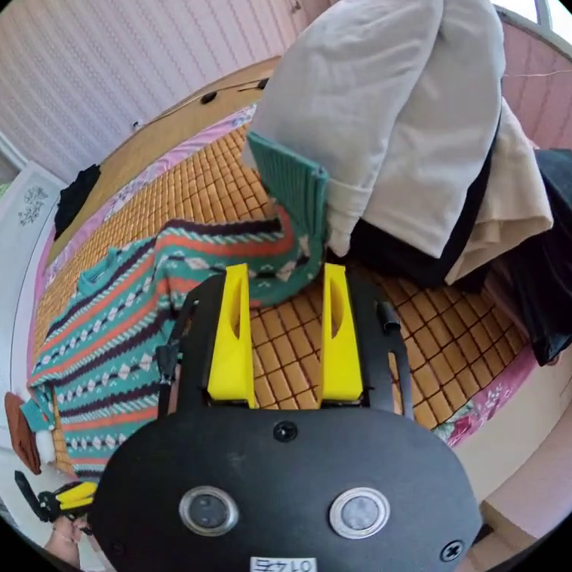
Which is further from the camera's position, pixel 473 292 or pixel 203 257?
pixel 203 257

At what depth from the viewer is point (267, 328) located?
32.6cm

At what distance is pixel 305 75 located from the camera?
15.0 centimetres

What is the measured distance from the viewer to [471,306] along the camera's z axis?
0.25 metres

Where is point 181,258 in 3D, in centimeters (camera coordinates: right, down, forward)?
(-19.1, -4.8, 35.7)

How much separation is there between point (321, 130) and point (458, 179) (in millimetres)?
138

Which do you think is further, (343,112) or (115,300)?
(115,300)

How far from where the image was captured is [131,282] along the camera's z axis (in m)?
0.44

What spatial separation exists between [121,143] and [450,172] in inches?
85.19

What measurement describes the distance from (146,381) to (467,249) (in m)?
0.54

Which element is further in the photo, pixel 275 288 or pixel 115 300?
pixel 115 300

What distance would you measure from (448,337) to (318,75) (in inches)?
14.26

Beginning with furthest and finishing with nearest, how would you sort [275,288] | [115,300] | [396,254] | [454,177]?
[115,300] → [275,288] → [396,254] → [454,177]

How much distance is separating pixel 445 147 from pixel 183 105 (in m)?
1.66

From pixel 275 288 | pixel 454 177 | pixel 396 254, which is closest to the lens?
pixel 454 177

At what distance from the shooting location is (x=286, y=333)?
31.6 centimetres

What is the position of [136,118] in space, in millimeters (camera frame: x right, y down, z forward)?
(-1219, -1309, 1095)

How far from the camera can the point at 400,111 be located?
0.13 meters

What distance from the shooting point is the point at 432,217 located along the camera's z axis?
16.3 centimetres

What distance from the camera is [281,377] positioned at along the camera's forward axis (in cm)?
29.4

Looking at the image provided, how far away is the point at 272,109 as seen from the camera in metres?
0.20

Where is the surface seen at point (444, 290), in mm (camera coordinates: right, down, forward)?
(240, 11, 268)

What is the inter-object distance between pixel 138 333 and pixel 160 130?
4.072 ft
